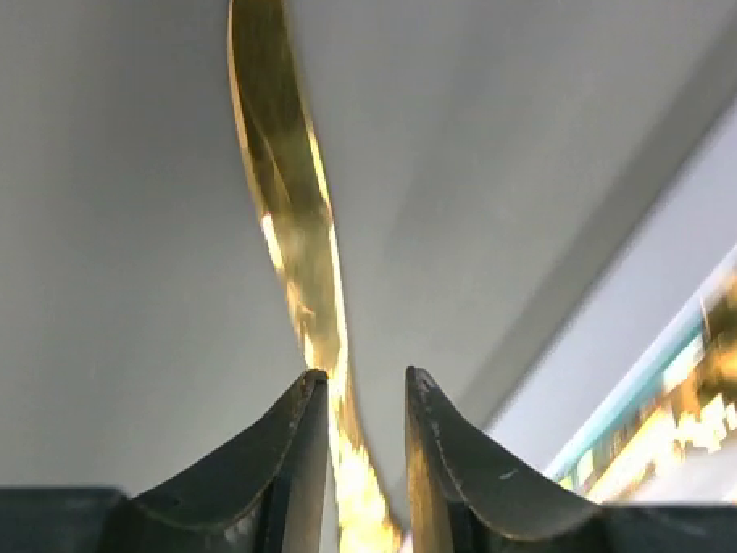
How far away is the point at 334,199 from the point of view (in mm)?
180

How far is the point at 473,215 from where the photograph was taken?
7.39 inches

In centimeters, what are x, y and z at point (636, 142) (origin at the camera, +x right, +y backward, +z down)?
(7.7, -18.3, -3.8)

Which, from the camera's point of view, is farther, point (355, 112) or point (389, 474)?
point (389, 474)

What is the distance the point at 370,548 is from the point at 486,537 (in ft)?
0.781

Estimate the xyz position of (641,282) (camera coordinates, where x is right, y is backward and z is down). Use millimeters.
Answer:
(85, -197, 2)

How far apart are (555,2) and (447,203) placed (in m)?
0.059

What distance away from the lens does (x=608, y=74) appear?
0.564 ft

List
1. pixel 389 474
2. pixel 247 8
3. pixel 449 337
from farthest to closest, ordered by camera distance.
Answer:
pixel 389 474 → pixel 449 337 → pixel 247 8

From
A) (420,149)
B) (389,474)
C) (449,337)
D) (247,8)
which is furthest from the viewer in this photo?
(389,474)

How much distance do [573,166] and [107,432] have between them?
0.174 meters

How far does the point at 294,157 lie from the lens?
17.2 cm

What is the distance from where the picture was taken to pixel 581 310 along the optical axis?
21.0 cm

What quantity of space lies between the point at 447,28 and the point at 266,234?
7.4 cm

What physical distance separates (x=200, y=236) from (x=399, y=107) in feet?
0.217

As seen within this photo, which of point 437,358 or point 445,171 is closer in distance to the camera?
point 445,171

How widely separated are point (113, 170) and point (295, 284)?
6.0 centimetres

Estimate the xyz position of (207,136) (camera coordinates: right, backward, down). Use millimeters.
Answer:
(-42, -166, -37)

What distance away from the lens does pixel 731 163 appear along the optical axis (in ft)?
0.582

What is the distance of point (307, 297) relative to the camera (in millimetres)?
195

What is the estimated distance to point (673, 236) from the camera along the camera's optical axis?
0.189m

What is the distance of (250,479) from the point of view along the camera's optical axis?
8.1 centimetres

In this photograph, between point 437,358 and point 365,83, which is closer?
point 365,83
